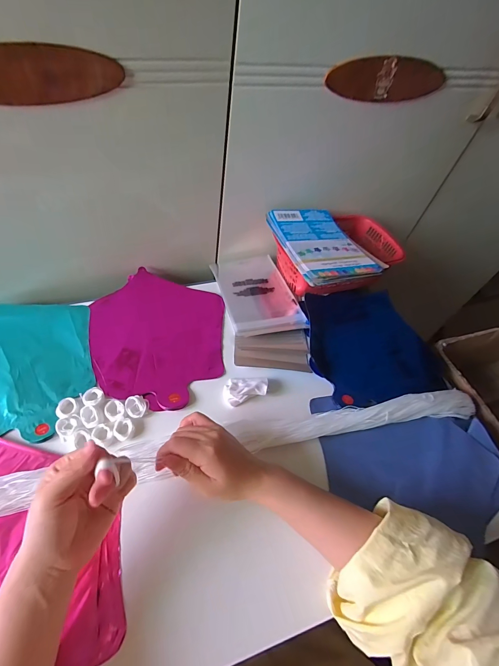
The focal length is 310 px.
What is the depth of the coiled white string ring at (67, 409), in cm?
38.8
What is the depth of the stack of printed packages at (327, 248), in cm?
49.1
